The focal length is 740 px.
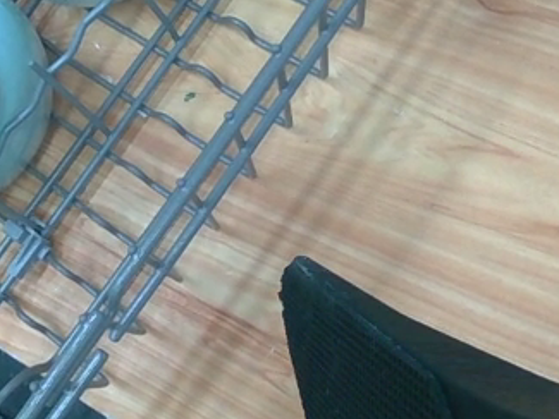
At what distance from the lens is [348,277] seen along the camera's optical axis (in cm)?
34.5

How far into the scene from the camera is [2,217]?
1.168 ft

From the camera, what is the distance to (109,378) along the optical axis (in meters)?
0.341

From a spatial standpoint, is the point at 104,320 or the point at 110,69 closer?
the point at 104,320

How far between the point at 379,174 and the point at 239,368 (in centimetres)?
10.7

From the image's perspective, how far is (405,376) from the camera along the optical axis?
9.8cm

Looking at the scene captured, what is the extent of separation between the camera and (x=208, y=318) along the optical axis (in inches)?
13.58

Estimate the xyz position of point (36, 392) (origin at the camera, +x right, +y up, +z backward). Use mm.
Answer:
(-82, -63, -244)

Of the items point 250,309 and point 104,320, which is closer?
point 104,320

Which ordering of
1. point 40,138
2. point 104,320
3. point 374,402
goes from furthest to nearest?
point 40,138
point 104,320
point 374,402

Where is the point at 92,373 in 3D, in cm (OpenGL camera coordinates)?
(-7.2, -6.4, -28.0)

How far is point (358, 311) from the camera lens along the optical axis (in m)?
0.116

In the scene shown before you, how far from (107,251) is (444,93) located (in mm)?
171

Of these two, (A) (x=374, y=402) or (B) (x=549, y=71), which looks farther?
(B) (x=549, y=71)

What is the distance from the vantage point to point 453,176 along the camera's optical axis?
351mm

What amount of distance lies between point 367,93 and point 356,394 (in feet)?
0.857

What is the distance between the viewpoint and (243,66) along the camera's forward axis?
36.7 centimetres

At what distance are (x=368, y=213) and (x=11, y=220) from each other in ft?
0.551

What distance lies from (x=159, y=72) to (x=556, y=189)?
182mm

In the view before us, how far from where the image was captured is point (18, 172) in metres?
0.341

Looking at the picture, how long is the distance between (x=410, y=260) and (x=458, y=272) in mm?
20

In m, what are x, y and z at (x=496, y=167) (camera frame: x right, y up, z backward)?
(0.090, 0.019, -0.350)

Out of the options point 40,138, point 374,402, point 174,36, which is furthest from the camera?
point 174,36
